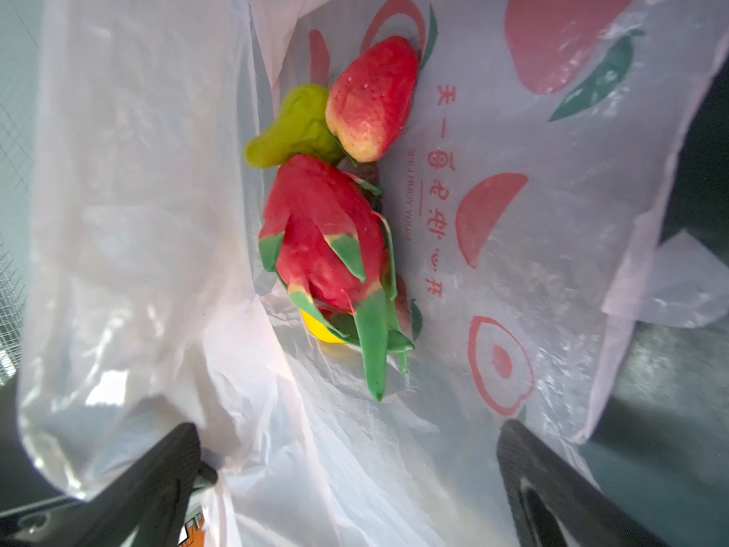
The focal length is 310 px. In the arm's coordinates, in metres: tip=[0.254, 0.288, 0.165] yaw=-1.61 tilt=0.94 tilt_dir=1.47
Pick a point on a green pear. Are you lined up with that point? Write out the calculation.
Green pear: pixel (299, 128)
Spot straight below the gripper: (548, 292)
Offset right in the picture ≈ -0.181 m
Offset up in the picture ≈ 0.079 m
Picture right, in the arm's axes = (cos(yaw), sin(yaw)) = (cos(-1.61), sin(-1.61)) = (-0.039, -0.999)
Picture up, in the arm's axes = (-sin(yaw), cos(yaw)) = (0.999, -0.039)
Move = offset right × picture right + offset up × picture up = -0.181 × (-0.039, -0.999) + 0.079 × (0.999, -0.039) = (0.086, 0.178) m
New position = tip + move = (0.254, 0.288) + (0.086, 0.178) = (0.340, 0.466) m
Length of the move = √(0.086² + 0.178²) = 0.198 m
Lined up (within 0.02 m)? 0.198 ≥ 0.02, so no
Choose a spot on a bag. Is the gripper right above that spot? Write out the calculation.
Bag: pixel (536, 213)
Spot straight below the gripper: (548, 292)
Offset right in the picture ≈ -0.016 m
Offset up in the picture ≈ 0.039 m
Picture right, in the arm's axes = (cos(yaw), sin(yaw)) = (cos(-1.61), sin(-1.61)) = (-0.039, -0.999)
Picture up, in the arm's axes = (-sin(yaw), cos(yaw)) = (0.999, -0.039)
Move = offset right × picture right + offset up × picture up = -0.016 × (-0.039, -0.999) + 0.039 × (0.999, -0.039) = (0.040, 0.014) m
New position = tip + move = (0.254, 0.288) + (0.040, 0.014) = (0.294, 0.302) m
Length of the move = √(0.040² + 0.014²) = 0.042 m
Lined up (within 0.02 m)? 0.042 ≥ 0.02, so no
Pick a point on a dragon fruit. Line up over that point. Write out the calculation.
Dragon fruit: pixel (323, 237)
Spot straight below the gripper: (548, 292)
Offset right in the picture ≈ -0.119 m
Offset up in the picture ≈ 0.013 m
Picture right, in the arm's axes = (cos(yaw), sin(yaw)) = (cos(-1.61), sin(-1.61)) = (-0.039, -0.999)
Picture up, in the arm's axes = (-sin(yaw), cos(yaw)) = (0.999, -0.039)
Move = offset right × picture right + offset up × picture up = -0.119 × (-0.039, -0.999) + 0.013 × (0.999, -0.039) = (0.018, 0.118) m
New position = tip + move = (0.254, 0.288) + (0.018, 0.118) = (0.272, 0.406) m
Length of the move = √(0.018² + 0.118²) = 0.119 m
Lined up before the move (within 0.02 m)? 0.119 ≥ 0.02, so no
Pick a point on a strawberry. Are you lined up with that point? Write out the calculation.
Strawberry: pixel (374, 99)
Spot straight below the gripper: (548, 292)
Offset right in the picture ≈ -0.113 m
Offset up in the picture ≈ 0.096 m
Picture right, in the arm's axes = (cos(yaw), sin(yaw)) = (cos(-1.61), sin(-1.61)) = (-0.039, -0.999)
Picture up, in the arm's axes = (-sin(yaw), cos(yaw)) = (0.999, -0.039)
Move = offset right × picture right + offset up × picture up = -0.113 × (-0.039, -0.999) + 0.096 × (0.999, -0.039) = (0.100, 0.109) m
New position = tip + move = (0.254, 0.288) + (0.100, 0.109) = (0.354, 0.397) m
Length of the move = √(0.100² + 0.109²) = 0.148 m
Lined up (within 0.02 m)? 0.148 ≥ 0.02, so no
